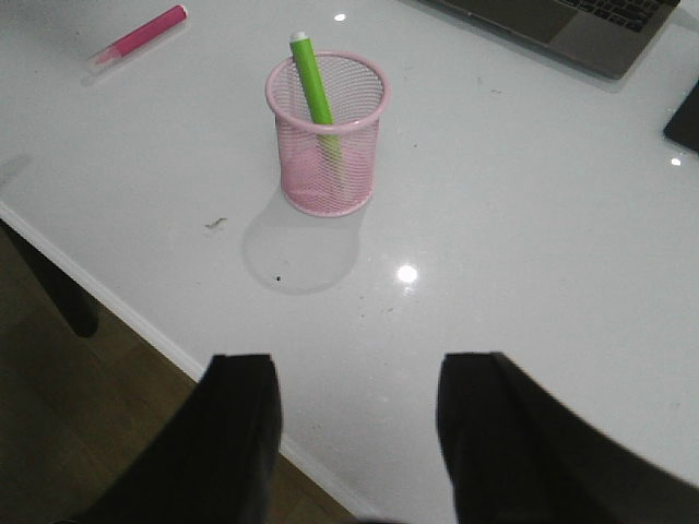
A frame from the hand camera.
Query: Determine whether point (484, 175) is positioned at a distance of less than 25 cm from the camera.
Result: No.
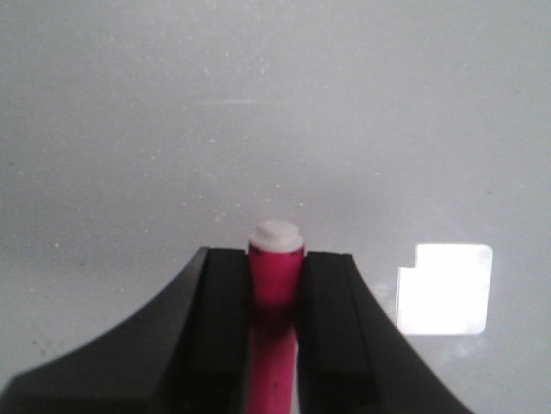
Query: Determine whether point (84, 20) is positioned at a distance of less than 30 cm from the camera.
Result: Yes.
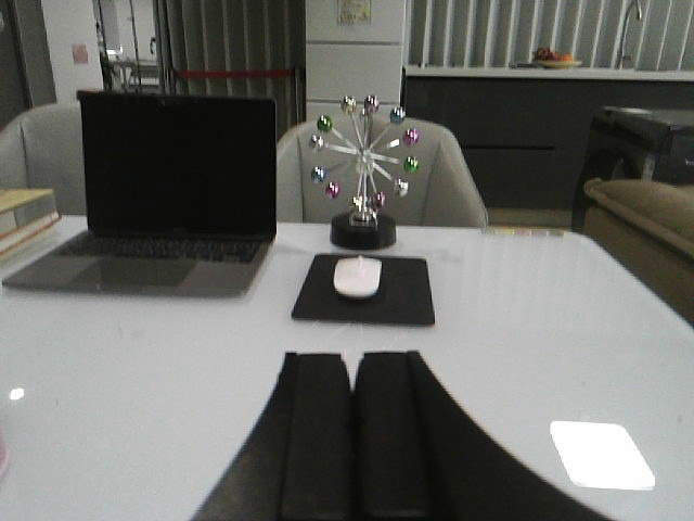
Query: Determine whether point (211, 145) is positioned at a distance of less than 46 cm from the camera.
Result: No.
